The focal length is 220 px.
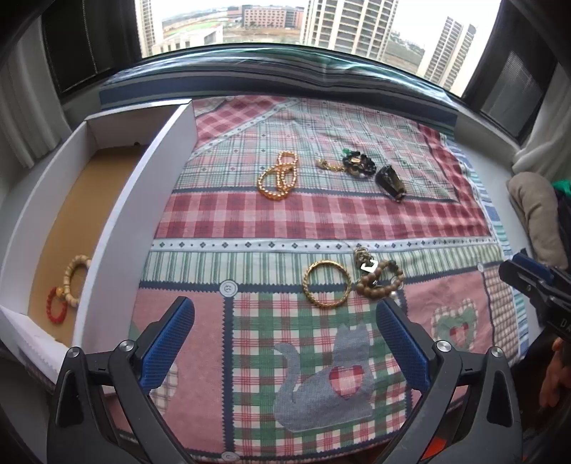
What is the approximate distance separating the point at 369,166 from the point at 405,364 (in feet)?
1.320

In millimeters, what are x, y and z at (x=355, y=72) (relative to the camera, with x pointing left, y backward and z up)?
(-194, -452, 442)

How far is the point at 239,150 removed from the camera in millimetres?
395

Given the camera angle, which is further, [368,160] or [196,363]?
[368,160]

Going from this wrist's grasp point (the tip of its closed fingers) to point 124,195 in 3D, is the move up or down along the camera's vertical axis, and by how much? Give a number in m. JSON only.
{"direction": "up", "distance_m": 0.085}

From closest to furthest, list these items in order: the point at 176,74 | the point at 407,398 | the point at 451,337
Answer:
the point at 407,398
the point at 451,337
the point at 176,74

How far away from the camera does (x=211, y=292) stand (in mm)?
266

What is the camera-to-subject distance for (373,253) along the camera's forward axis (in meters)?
0.314

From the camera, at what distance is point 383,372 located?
8.99 inches

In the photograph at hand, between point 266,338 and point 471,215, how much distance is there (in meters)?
0.524

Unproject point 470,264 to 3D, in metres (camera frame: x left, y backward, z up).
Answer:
(-0.374, -0.322, -0.056)

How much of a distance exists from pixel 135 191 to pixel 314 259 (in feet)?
0.841

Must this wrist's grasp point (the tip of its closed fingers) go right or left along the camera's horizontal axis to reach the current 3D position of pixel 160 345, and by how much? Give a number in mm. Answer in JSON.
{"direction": "left", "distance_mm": 49}

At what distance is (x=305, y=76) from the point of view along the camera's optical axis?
0.466 metres

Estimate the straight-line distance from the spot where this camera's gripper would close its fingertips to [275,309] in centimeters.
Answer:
14.5

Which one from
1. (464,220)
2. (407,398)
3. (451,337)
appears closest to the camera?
(407,398)

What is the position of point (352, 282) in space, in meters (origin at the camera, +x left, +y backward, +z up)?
(-0.096, -0.291, -0.064)

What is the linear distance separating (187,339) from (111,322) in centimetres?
10.1

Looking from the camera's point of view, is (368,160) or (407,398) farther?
(368,160)

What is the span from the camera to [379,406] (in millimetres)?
205

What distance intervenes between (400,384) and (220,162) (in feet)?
1.519

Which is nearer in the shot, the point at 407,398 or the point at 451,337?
the point at 407,398

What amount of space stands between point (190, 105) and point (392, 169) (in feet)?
1.317

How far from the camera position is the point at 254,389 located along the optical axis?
0.212 metres

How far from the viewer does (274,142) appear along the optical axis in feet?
1.363

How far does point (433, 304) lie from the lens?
0.279 m

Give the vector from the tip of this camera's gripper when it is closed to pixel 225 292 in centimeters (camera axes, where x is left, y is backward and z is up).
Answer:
(7.4, -13.7, -3.6)
